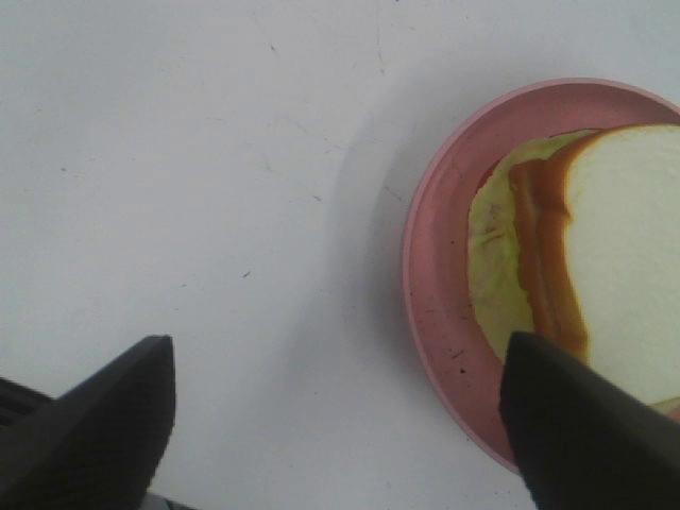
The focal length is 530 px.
Distance of the pink plate at pixel x=463, y=369 from the lens?
Answer: 28.1 centimetres
teleop check: sideways distance from claw to the pink plate at pixel x=463, y=369?
Answer: 6.8 centimetres to the right
